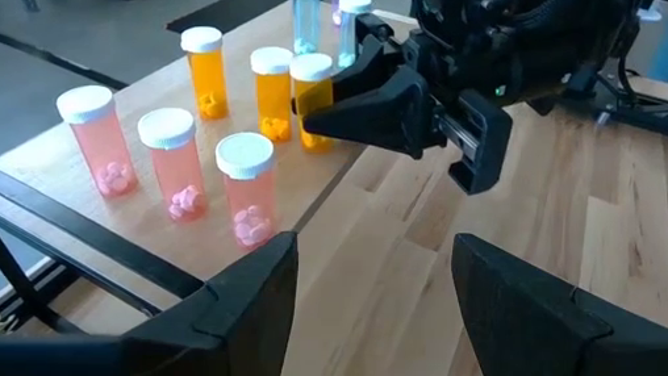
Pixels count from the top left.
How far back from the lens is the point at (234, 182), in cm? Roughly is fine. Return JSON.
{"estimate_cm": 20}

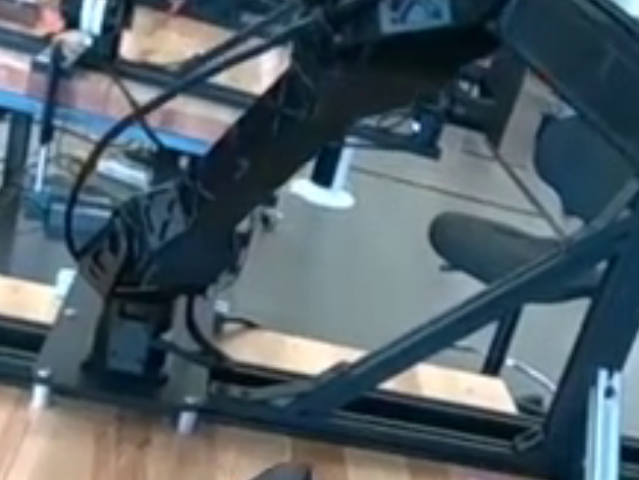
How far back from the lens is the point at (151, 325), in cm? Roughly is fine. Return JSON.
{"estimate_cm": 72}

